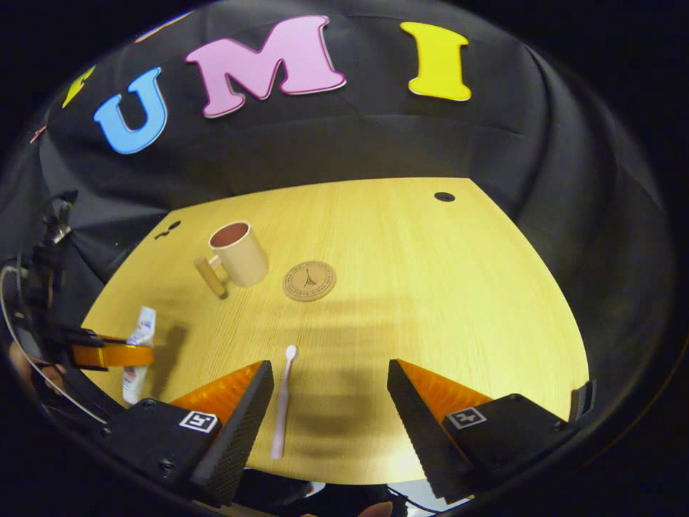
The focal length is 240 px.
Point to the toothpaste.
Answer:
[143,329]

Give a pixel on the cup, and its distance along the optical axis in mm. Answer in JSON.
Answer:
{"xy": [240, 253], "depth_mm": 334}

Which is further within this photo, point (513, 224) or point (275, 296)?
point (513, 224)

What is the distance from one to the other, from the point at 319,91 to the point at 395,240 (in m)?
0.435

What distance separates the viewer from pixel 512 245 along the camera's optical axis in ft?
1.208

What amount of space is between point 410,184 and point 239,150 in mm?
487

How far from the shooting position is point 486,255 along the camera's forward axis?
361mm

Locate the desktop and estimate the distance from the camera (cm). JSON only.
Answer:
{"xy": [433, 287], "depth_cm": 32.9}

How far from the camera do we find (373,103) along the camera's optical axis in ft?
1.462

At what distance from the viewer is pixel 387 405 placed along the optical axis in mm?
207

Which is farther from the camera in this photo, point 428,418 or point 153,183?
point 153,183

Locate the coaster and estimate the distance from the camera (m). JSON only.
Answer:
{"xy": [309, 280], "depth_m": 0.375}

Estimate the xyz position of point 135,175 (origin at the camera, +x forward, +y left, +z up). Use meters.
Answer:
(0.495, 0.704, 0.340)

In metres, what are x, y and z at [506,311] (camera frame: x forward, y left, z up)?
(0.269, -0.239, -0.084)

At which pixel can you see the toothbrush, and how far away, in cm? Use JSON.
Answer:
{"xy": [282, 402], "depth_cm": 21.6}

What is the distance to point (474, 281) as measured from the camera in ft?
1.064

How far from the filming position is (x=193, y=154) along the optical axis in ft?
1.649

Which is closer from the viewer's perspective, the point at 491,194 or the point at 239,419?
the point at 239,419

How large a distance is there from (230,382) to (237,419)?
0.124 ft

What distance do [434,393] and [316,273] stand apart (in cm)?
31.3

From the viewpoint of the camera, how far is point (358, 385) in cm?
23.2

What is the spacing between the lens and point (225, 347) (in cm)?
29.0
